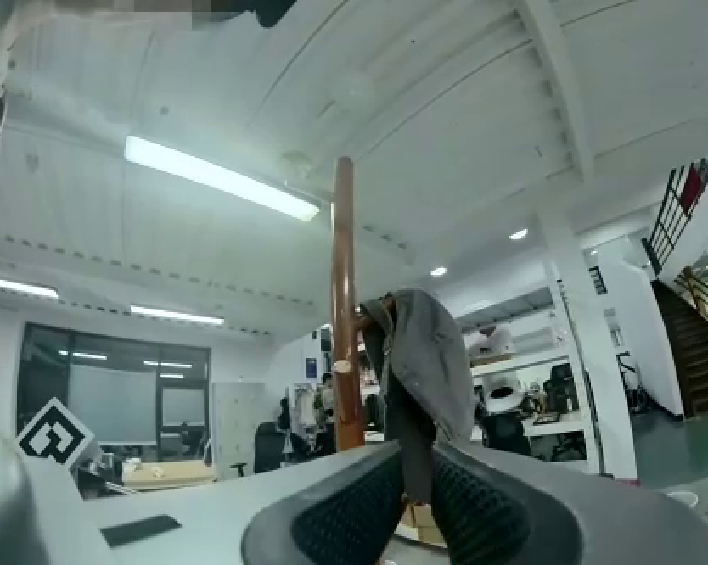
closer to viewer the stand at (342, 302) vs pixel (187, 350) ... The stand at (342, 302).
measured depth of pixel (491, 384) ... 1.72 meters.
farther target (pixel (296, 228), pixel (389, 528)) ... Pixel (296, 228).
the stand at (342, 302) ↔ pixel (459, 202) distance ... 2.23 meters.
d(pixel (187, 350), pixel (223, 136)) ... 4.53 meters.
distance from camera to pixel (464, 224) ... 2.44 meters.
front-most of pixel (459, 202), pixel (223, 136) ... Pixel (223, 136).
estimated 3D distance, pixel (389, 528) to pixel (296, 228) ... 2.57 meters.
